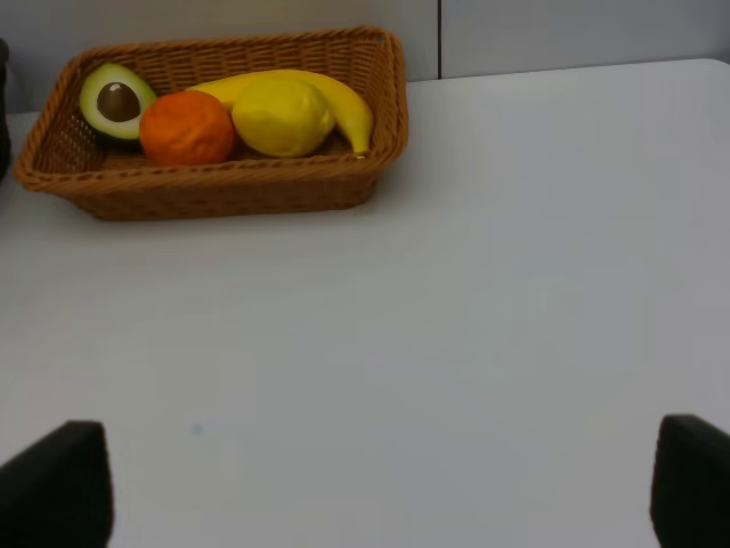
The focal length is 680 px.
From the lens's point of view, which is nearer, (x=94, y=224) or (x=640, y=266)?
(x=640, y=266)

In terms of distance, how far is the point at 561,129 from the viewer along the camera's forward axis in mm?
603

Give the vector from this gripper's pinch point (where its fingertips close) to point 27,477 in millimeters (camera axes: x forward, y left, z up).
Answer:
(-24, 51, 3)

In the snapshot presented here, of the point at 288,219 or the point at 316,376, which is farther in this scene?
the point at 288,219

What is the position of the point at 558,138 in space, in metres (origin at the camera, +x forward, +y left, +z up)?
(0.595, -0.168, 0.120)

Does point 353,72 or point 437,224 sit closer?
point 437,224

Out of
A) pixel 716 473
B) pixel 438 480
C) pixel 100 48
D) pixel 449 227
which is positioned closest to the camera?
pixel 716 473

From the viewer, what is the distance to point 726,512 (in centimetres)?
9.8

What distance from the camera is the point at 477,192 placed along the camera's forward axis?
557 millimetres

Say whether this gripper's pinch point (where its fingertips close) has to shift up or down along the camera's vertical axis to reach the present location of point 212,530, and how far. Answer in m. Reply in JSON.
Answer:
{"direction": "down", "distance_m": 0.109}

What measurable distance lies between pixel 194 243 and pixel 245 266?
52 mm

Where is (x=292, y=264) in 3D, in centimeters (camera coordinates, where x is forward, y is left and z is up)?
(52.0, 5.3, 1.1)

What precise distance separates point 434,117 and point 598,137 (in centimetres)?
14.5

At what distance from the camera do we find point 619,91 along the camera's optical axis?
632 millimetres

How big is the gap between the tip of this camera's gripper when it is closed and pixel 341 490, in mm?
289

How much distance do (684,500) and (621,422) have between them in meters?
0.32

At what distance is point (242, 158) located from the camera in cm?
58.4

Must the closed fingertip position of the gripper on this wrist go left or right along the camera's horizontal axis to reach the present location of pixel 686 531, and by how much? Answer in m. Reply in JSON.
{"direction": "right", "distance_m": 0.046}

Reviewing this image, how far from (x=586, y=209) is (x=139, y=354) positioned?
347 mm

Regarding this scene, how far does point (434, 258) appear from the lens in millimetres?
511

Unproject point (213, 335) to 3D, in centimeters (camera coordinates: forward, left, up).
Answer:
(48.0, 10.4, -3.9)

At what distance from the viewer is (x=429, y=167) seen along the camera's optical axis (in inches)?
22.98

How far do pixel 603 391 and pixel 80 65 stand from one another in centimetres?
50.1

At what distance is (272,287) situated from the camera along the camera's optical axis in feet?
1.66

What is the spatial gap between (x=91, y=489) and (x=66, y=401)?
376 millimetres

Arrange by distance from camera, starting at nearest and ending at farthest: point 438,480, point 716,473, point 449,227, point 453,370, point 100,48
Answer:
point 716,473 → point 438,480 → point 453,370 → point 449,227 → point 100,48

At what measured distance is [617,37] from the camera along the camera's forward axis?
0.64m
